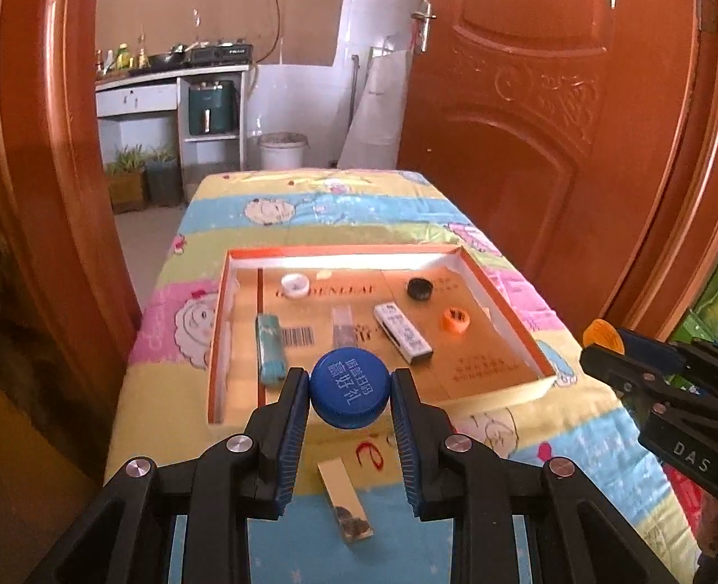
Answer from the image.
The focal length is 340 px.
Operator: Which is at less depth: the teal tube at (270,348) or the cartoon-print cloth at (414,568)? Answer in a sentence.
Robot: In this photo, of the teal tube at (270,348) and the cartoon-print cloth at (414,568), the one closer to the camera is the cartoon-print cloth.
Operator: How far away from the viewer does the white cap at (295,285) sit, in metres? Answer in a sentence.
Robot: From the viewpoint of this photo, the white cap at (295,285) is 0.370 metres away.
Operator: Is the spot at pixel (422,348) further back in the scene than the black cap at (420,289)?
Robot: No.
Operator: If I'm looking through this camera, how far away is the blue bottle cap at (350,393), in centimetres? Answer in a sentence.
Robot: The blue bottle cap at (350,393) is at a depth of 11.6 centimetres.
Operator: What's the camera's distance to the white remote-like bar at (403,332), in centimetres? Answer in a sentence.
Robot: In this image, the depth of the white remote-like bar at (403,332) is roughly 32.5 centimetres.
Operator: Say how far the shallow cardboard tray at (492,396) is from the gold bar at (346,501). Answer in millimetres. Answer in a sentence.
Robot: The distance separating the shallow cardboard tray at (492,396) and the gold bar at (346,501) is roughly 145 millimetres.
